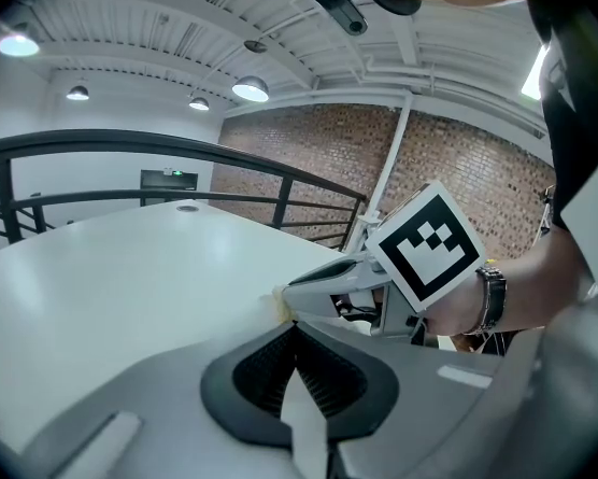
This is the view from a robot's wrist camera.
Question: In this photo, does pixel (181, 184) lie less than 11 ft from the point the shot was taken from? Write 1 for yes and 0 for no.
Answer: 0

Question: How far is pixel (369, 141) from me, looking through this camera (feet)? No need to be exact. Answer in a sentence.
Answer: The camera is 7 ft from pixel (369, 141).

Question: Between pixel (195, 273) and pixel (245, 151), what's closest to the camera? Answer in a sentence.
Answer: Pretty sure it's pixel (195, 273).

Question: From pixel (195, 273), how far is pixel (201, 165) (feet)? No need to be exact. Answer in a sentence.
Answer: It's about 22 ft.

